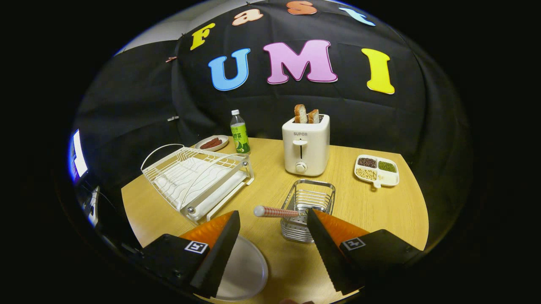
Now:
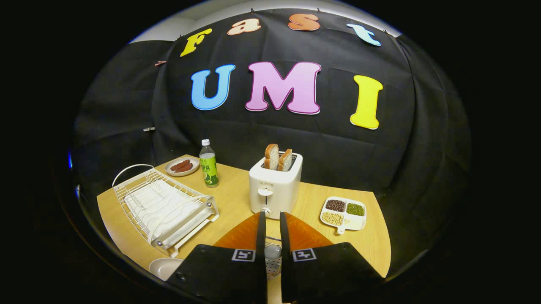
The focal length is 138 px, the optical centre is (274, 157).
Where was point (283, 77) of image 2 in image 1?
[297, 53]
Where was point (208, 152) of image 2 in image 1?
[238, 122]
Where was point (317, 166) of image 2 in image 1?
[343, 131]
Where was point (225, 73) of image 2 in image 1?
[242, 56]
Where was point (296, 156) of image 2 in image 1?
[323, 116]
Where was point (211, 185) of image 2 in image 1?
[243, 154]
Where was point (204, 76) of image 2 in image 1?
[221, 61]
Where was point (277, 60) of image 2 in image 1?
[288, 40]
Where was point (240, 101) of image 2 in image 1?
[261, 78]
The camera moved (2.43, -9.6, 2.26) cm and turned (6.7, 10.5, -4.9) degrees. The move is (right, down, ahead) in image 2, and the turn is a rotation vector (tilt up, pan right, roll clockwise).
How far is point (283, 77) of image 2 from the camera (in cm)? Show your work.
In image 1: (297, 53)
Lens distortion: too large to triangulate
Depth by eye ~ 52.6 cm
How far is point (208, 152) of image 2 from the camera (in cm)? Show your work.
In image 1: (238, 122)
Lens distortion: too large to triangulate
Depth by eye ~ 46.0 cm
